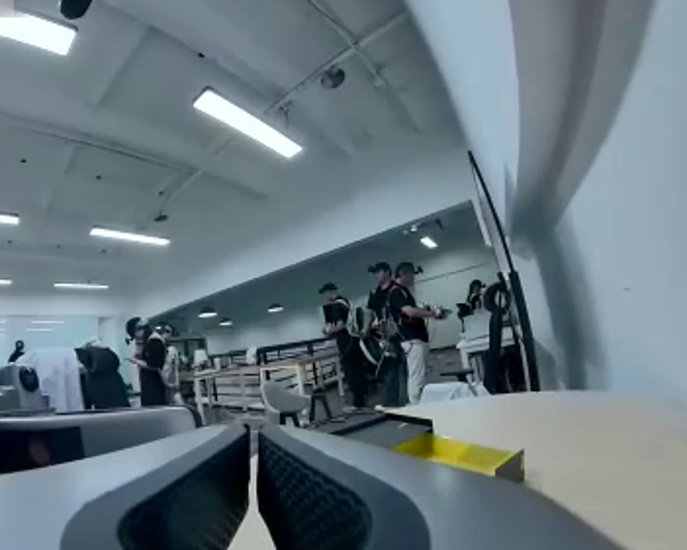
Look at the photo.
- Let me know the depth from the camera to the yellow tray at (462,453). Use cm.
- 56 cm
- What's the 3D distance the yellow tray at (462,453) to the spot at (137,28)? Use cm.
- 288 cm
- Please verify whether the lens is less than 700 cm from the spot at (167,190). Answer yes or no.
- yes
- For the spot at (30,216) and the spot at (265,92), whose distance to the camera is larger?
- the spot at (30,216)
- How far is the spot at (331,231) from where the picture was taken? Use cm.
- 392 cm
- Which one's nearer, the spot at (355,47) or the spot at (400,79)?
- the spot at (355,47)
